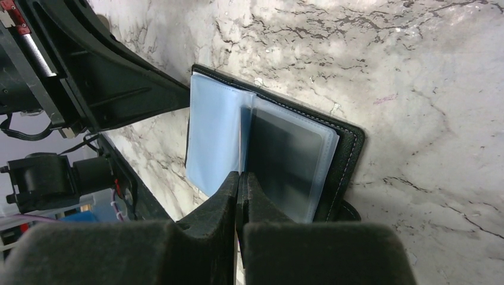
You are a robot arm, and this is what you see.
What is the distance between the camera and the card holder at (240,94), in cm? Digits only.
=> 17.6
